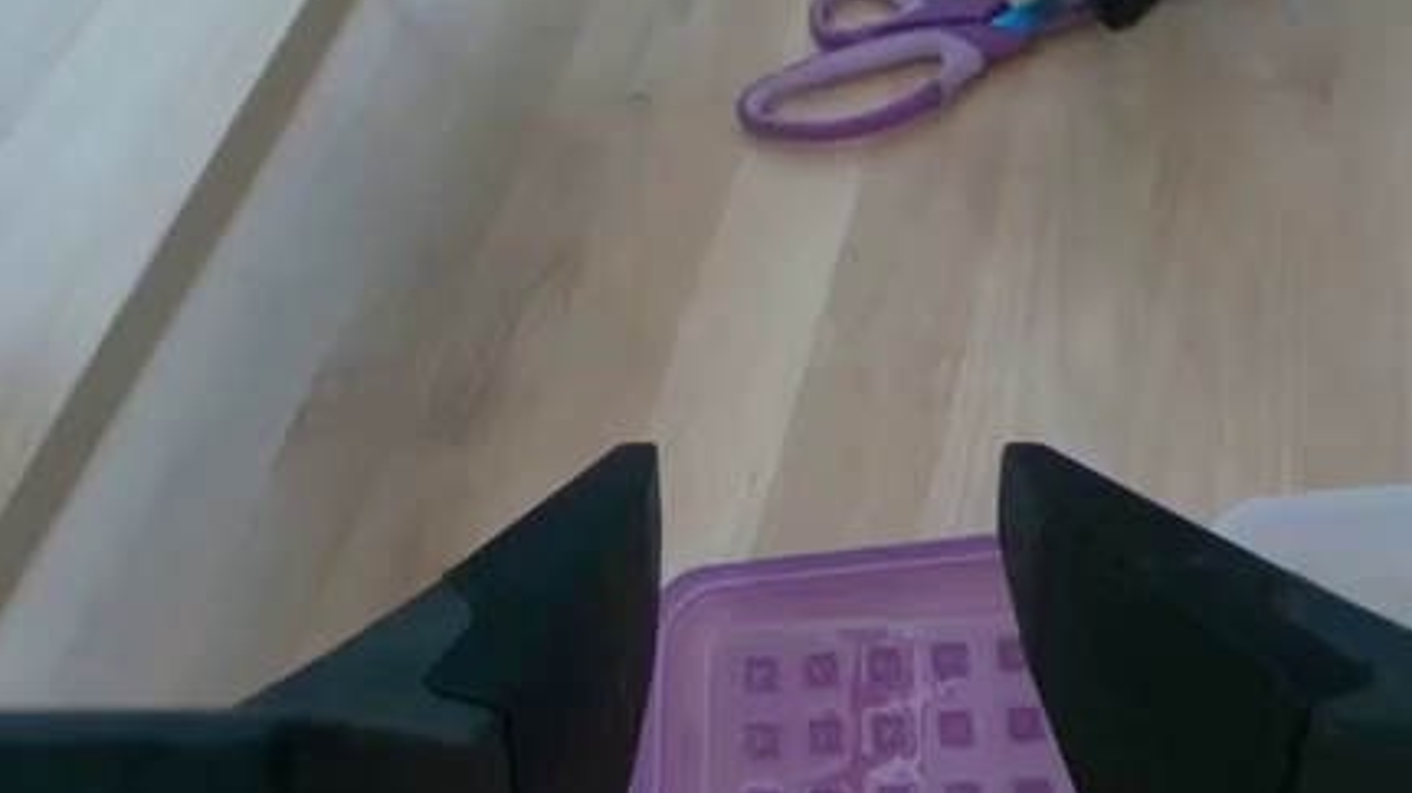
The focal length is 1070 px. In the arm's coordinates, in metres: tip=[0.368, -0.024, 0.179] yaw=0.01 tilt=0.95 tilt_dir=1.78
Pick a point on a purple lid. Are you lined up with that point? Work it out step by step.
Purple lid: at (863, 745)
Going straight down, the gripper lands at: (987, 782)
Error right in the image ≈ -0.029 m
Error up in the image ≈ 0.010 m
Image right, in the arm's axes = (cos(yaw), sin(yaw)) = (cos(0.01), sin(0.01)) = (1.000, 0.010)
Image up, in the arm's axes = (-sin(yaw), cos(yaw)) = (-0.010, 1.000)
Move = error right × image right + error up × image up = -0.029 × (1.000, 0.010) + 0.010 × (-0.010, 1.000) = (-0.029, 0.010) m
Goal = tip + move = (0.368, -0.024) + (-0.029, 0.010) = (0.339, -0.014) m
Length of the move = √((-0.029)² + 0.010²) = 0.031 m
Lined up (within 0.02 m)? 0.031 ≥ 0.02, so no
